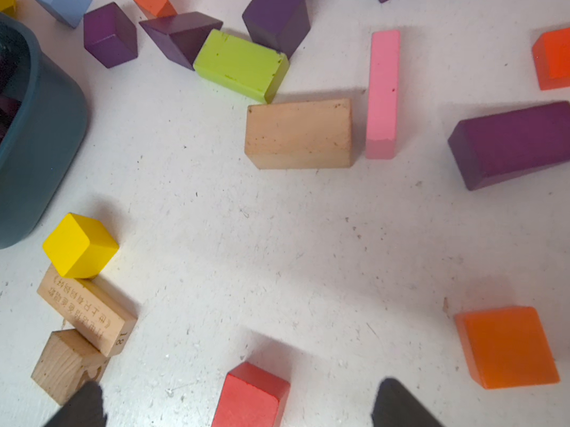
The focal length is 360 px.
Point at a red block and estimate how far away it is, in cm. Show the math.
Position in the image: (253, 395)
Edges: (220, 397), (279, 425)
Size in the image = √((279 - 220)² + (425 - 397)²) = 65 px
Actual size ≈ 3.2 cm
Depth = focal length · actual size / size in the image = 360 · 3.2 / 65 = 17.7 cm
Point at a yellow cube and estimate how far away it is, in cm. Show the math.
Position in the image: (79, 247)
Edges: (56, 228), (102, 267)
Size in the image = √((102 - 56)² + (267 - 228)²) = 60 px
Actual size ≈ 4.0 cm
Depth = focal length · actual size / size in the image = 360 · 4.0 / 60 = 24.0 cm
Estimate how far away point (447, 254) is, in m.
0.19
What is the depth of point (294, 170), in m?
0.23
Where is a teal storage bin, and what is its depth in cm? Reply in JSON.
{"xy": [8, 202], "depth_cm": 25.2}
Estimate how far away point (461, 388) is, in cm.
18.0
